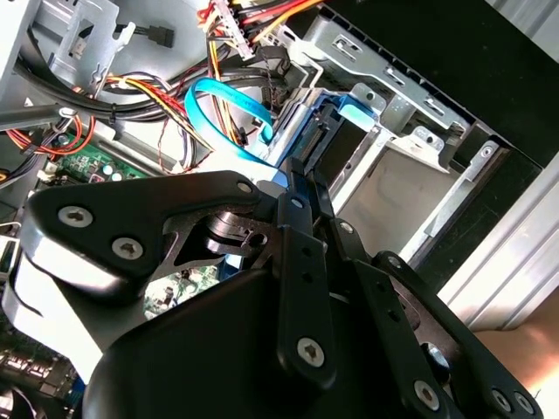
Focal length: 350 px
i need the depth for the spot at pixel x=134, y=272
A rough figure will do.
Its depth is about 7 centimetres.
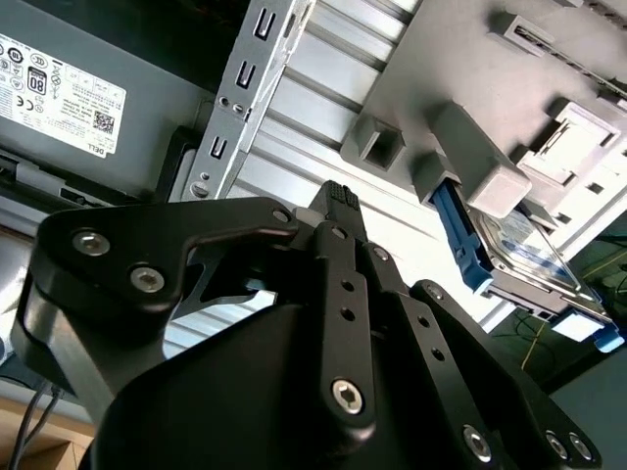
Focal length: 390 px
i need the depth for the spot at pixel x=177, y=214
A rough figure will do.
Its depth is about 9 centimetres.
